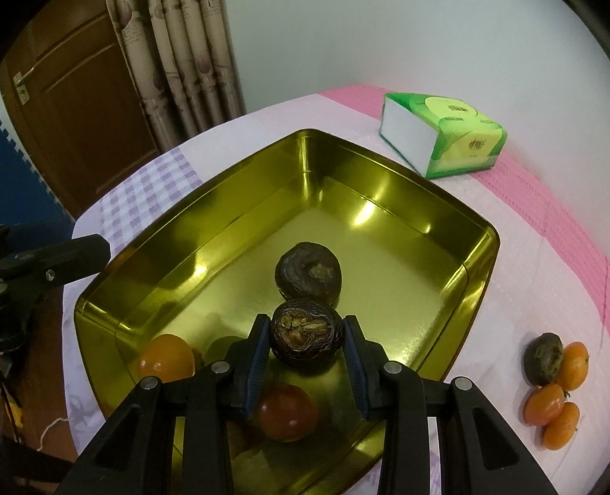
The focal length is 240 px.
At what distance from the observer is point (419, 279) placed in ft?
0.506

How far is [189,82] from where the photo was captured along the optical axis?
0.697 meters

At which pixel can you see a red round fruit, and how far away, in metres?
[288,411], 0.091 metres

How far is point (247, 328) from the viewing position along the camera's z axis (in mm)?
143

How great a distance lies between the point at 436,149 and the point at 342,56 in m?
0.408

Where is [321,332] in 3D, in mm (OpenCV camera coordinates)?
(7, 37, 102)

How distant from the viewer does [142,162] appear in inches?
37.14

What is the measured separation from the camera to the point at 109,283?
122 mm

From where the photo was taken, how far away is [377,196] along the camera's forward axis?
18.7cm

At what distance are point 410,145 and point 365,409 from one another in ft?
0.794

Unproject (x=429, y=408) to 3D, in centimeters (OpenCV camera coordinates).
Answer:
(4.2, 5.4, 6.1)

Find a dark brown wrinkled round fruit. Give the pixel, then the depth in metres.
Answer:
(306, 338), 0.101 metres

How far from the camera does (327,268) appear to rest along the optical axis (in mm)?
139

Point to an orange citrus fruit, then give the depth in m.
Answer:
[166,356], 0.105 m

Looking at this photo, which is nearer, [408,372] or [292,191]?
[408,372]

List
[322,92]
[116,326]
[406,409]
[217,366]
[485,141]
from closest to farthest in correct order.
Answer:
[406,409]
[217,366]
[116,326]
[485,141]
[322,92]

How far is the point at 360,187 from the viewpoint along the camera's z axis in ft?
0.641

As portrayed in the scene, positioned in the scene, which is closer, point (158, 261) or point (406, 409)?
point (406, 409)

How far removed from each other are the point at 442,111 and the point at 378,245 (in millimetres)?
163

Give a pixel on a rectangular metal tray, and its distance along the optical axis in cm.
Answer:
(454, 232), 14.7 cm

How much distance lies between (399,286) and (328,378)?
0.076m
